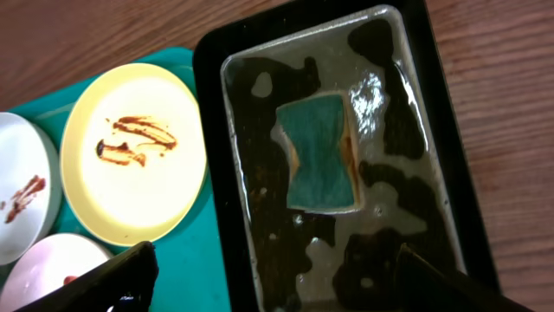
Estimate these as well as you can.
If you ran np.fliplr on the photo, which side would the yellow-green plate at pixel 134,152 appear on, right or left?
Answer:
right
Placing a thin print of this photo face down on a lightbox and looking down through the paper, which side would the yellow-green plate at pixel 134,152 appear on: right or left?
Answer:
right
